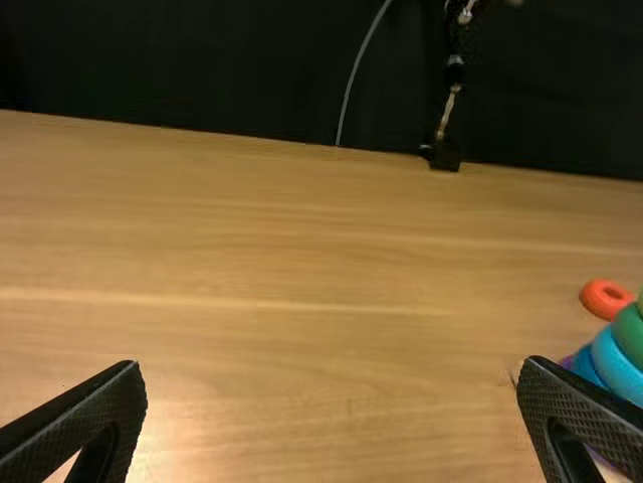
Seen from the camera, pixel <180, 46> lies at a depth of 60.2 centimeters.
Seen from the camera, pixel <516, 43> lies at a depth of 65.2 centimeters.
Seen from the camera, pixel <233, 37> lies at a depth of 60.2 centimeters.
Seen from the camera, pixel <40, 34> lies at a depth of 57.5 centimeters.
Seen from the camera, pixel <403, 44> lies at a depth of 62.4 centimeters.
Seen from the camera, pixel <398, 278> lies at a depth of 36.6 centimeters.
